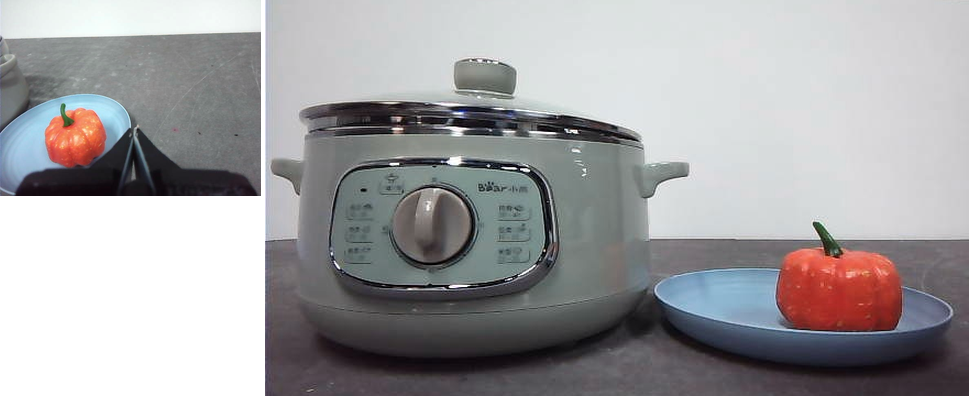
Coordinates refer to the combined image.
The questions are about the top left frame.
In this image, the depth of the pumpkin at (75, 136) is roughly 22.2 cm.
In this image, the depth of the point at (171, 124) is roughly 30.4 cm.
The plate at (24, 135) has a depth from the camera of 30.1 cm.
Looking at the point at (144, 162) and the point at (66, 14), the one further back is the point at (66, 14).
Straight-line distance, the point at (80, 117) to the plate at (24, 135): 12.3 cm.
The point at (144, 162) lies at a distance from the pumpkin at (75, 136) of about 15.8 cm.
The nearer to the camera, of the point at (194, 124) and the point at (109, 49), is the point at (194, 124).
Measured from the camera, the point at (80, 117) is 24.7 cm away.
